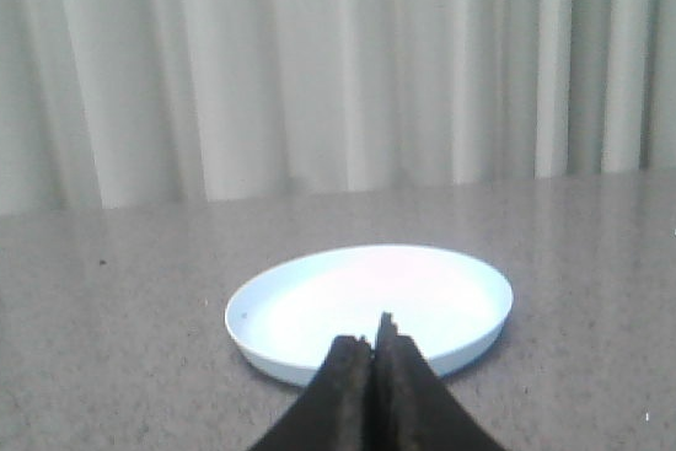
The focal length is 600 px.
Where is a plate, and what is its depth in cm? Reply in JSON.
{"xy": [446, 299], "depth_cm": 42.2}
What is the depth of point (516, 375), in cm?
32.7
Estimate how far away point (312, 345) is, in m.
0.373
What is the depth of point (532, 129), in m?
0.747
